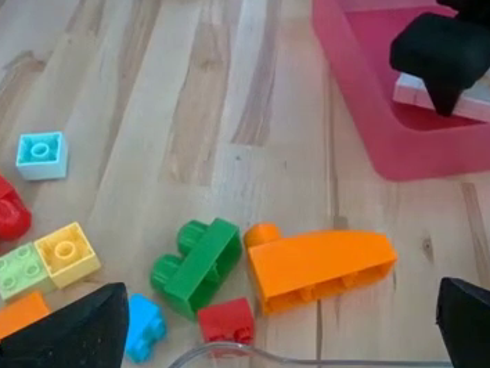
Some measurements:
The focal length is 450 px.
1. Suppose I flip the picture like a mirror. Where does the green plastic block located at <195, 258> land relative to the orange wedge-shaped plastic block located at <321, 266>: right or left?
right
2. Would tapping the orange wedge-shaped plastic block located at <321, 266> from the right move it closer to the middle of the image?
yes
